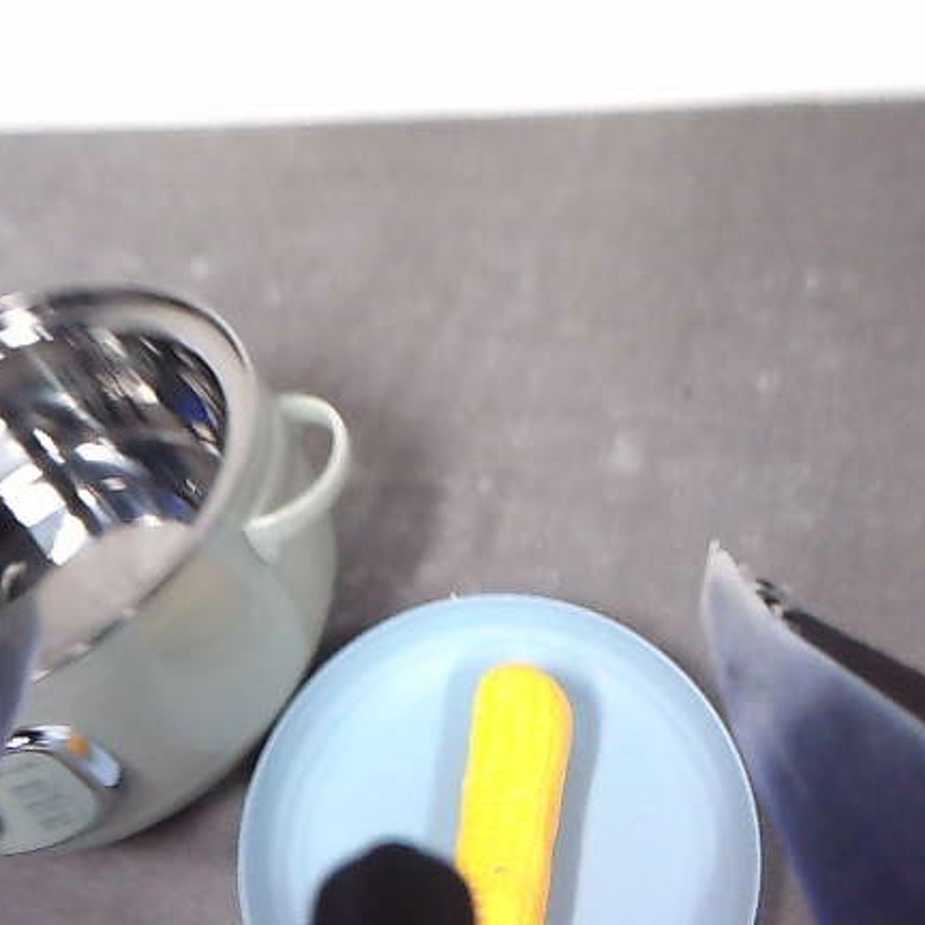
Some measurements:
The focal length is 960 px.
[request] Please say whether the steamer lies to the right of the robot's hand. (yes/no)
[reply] no
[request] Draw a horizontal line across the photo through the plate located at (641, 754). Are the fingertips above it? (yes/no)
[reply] yes
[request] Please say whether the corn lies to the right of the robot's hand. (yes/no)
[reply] yes
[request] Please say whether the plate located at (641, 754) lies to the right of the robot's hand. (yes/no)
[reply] yes
